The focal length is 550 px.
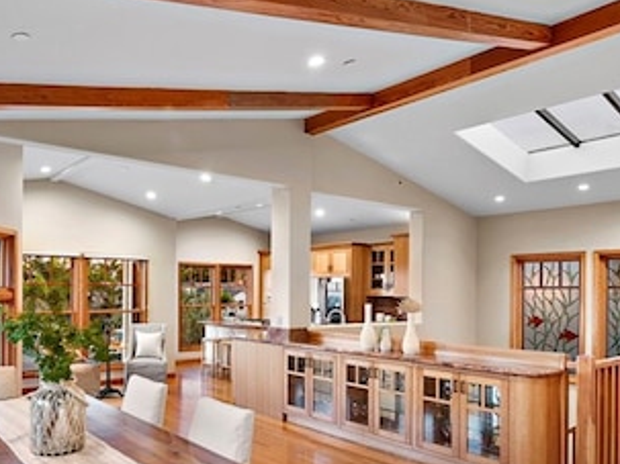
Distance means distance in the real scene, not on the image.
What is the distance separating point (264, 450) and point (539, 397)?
7.30 feet

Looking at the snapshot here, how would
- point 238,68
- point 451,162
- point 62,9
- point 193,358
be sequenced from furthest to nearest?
point 193,358, point 451,162, point 238,68, point 62,9

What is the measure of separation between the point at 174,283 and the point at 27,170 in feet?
11.1

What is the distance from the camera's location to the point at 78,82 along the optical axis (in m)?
3.56

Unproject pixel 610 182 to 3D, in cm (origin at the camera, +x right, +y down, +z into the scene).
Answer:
(325, -48, 704)

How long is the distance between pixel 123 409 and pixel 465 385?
2.76 meters

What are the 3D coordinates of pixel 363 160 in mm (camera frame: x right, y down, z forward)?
(564, -817, 7005)

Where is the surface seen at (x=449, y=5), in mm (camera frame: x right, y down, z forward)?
(718, -1230, 3435)

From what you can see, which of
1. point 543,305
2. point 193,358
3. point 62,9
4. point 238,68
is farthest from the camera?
point 193,358

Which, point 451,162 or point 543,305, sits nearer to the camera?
point 451,162

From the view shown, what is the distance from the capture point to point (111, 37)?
9.59 ft

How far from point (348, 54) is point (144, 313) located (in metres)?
6.09

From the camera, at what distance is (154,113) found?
171 inches

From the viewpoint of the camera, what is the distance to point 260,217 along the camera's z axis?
32.9 ft

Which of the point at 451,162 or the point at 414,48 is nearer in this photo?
the point at 414,48

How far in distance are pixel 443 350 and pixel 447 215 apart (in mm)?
3467

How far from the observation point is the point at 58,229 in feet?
25.2

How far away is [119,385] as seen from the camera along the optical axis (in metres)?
7.67

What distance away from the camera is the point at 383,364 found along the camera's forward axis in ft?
16.6

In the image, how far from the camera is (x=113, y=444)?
2220mm

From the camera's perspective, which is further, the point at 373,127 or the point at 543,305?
the point at 543,305

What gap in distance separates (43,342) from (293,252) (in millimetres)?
4041

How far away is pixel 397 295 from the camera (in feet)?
27.1
